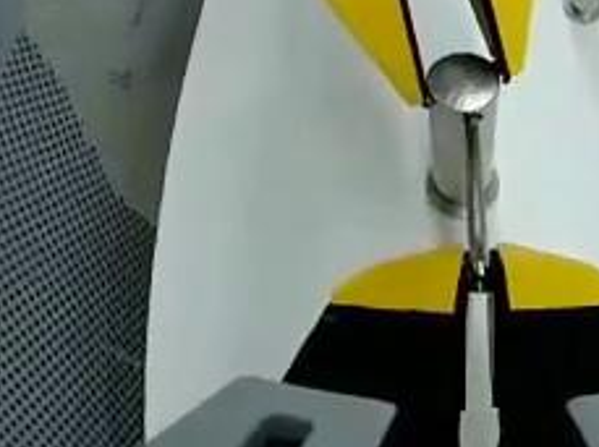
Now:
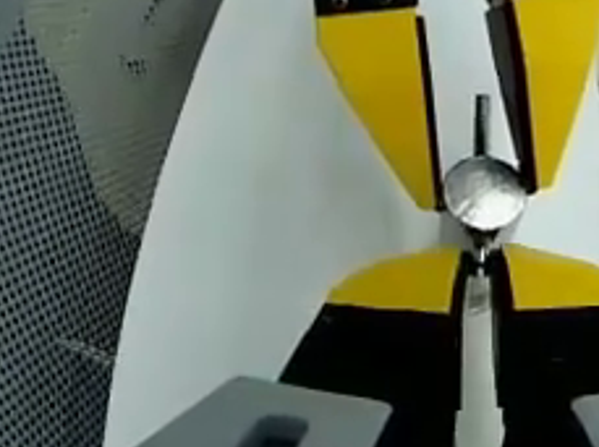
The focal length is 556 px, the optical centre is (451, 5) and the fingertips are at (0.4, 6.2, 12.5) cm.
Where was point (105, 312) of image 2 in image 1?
[133, 308]
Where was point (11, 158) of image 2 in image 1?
[29, 162]
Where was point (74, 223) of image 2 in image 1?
[94, 221]
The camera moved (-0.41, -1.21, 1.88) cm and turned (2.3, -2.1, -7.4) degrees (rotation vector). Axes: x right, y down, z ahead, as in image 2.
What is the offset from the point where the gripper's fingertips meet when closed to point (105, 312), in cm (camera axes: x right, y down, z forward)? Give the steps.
In image 1: (133, 308)
Lens distortion: too large to triangulate
Depth by eye ≈ 16.7 cm
Right of the camera ≈ -14.0 cm
Down from the camera ≈ 12.4 cm
Offset = (right, down, depth) − fingertips = (-14.0, 12.4, 16.7) − (0.4, 6.2, 12.5) = (-14.4, 6.2, 4.2) cm
Between the fingers? no
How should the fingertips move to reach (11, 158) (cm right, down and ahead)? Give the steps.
In image 1: (29, 162)
Lens distortion: too large to triangulate
Depth by eye ≈ 15.0 cm
Right of the camera ≈ -16.1 cm
Down from the camera ≈ 5.6 cm
Offset = (right, down, depth) − fingertips = (-16.1, 5.6, 15.0) − (0.4, 6.2, 12.5) = (-16.5, -0.6, 2.5) cm
Between the fingers? no
